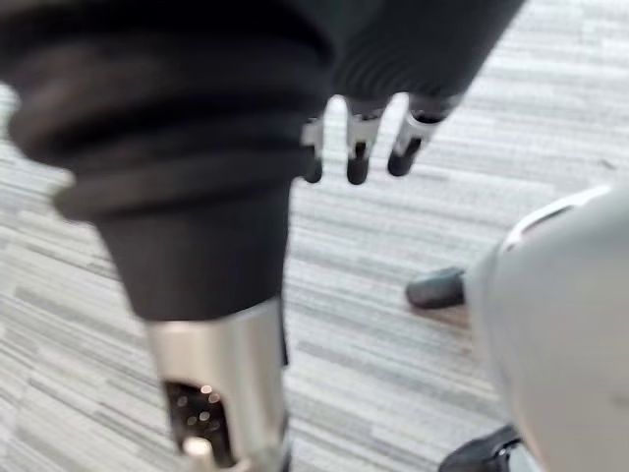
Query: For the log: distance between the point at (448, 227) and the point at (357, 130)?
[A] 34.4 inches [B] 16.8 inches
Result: [B] 16.8 inches
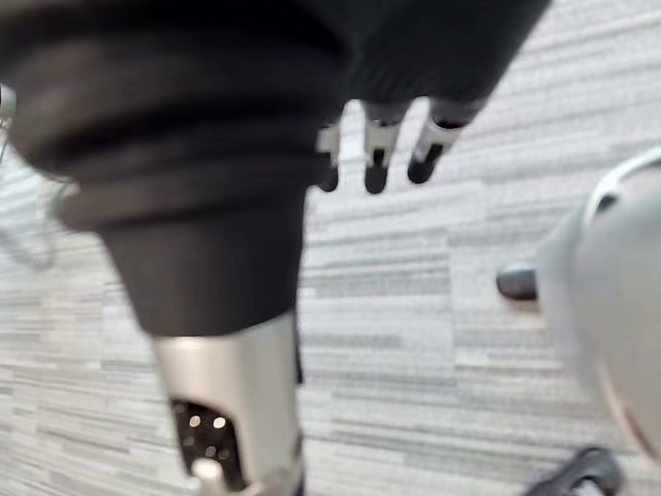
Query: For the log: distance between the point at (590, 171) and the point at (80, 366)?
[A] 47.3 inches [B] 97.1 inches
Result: [A] 47.3 inches
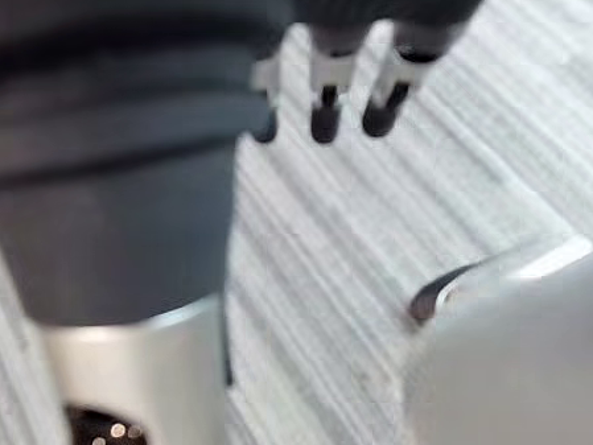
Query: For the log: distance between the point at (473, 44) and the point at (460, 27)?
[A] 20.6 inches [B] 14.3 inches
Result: [A] 20.6 inches
